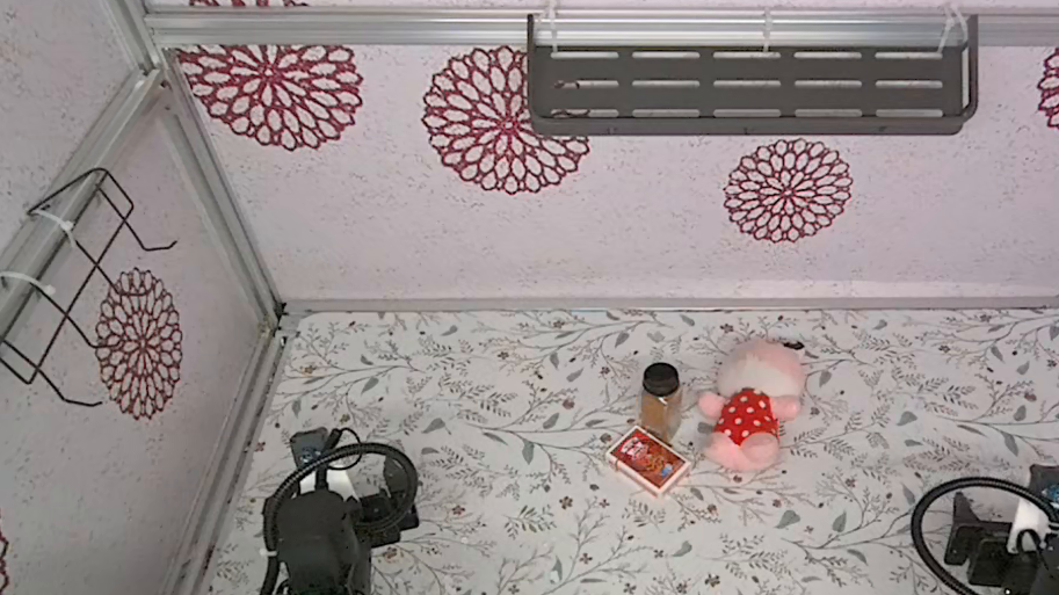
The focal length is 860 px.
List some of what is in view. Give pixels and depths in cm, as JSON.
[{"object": "pink plush toy red dress", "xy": [762, 386], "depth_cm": 106.3}, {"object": "red playing card box", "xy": [644, 454], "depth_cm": 105.1}, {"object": "amber spice jar black lid", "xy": [660, 397], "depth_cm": 102.2}]
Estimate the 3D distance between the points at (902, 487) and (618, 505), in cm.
34.5
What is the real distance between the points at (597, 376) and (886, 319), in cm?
42.1
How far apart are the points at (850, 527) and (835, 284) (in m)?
0.417
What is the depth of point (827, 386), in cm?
114.7
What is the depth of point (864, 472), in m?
1.062
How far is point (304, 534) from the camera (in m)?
0.712
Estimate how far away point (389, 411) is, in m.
1.124
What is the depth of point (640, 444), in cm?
106.2
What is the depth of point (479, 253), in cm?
121.7
